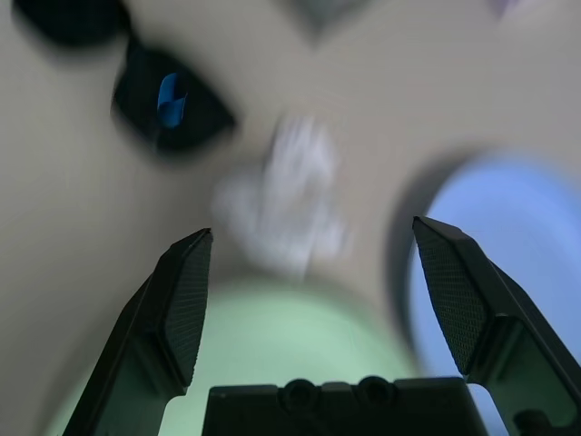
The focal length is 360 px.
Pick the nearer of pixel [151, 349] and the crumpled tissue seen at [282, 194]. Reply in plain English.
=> Looking at pixel [151, 349] and the crumpled tissue seen at [282, 194], the camera sits closer to pixel [151, 349].
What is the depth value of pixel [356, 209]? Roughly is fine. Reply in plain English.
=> The image puts pixel [356, 209] at a depth of 9 inches.
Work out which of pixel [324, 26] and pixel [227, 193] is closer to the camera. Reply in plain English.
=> Pixel [324, 26] and pixel [227, 193] differ in depth, and the closer of them is pixel [227, 193].
